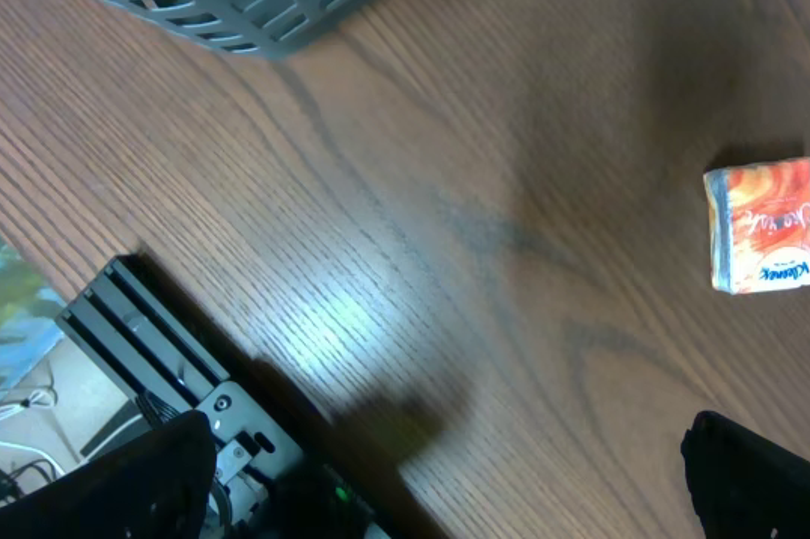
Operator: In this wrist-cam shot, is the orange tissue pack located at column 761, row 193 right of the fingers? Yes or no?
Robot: yes
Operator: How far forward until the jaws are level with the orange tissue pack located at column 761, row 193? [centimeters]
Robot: approximately 19.0 centimeters
